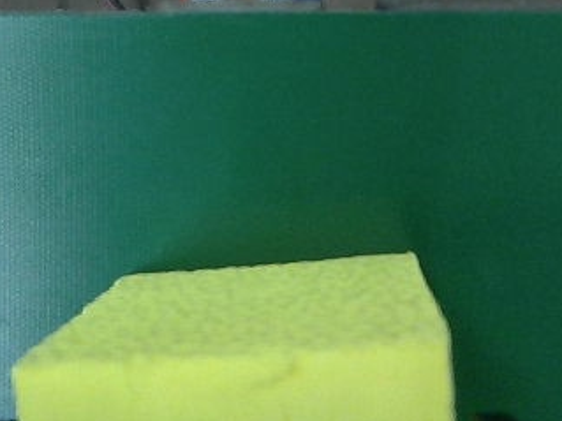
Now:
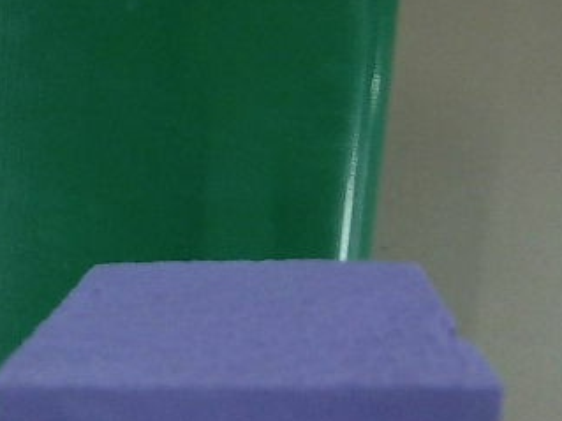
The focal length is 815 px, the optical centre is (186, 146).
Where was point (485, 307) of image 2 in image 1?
out of view
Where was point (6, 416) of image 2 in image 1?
moved
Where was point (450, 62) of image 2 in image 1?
out of view
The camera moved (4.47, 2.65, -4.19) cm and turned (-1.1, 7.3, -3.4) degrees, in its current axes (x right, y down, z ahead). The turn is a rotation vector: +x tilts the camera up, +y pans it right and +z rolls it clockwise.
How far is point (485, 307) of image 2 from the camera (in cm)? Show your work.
Same point in image 1: out of view, so can't triangulate
Depth by eye ≈ 27.3 cm
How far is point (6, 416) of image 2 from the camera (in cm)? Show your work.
Same point in image 1: it moved, so can't triangulate
Depth by eye ≈ 10.6 cm
